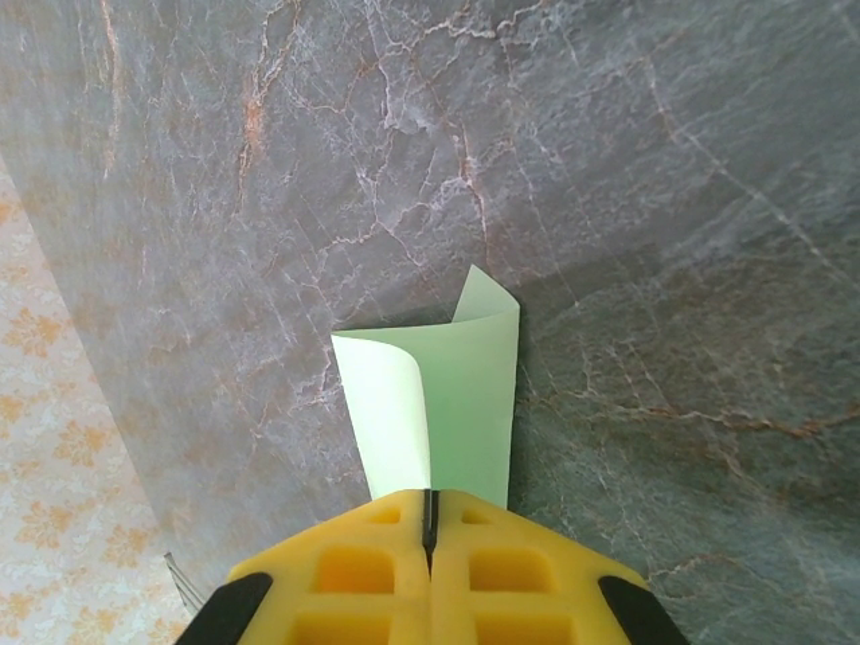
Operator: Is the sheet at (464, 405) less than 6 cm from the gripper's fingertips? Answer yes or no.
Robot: yes
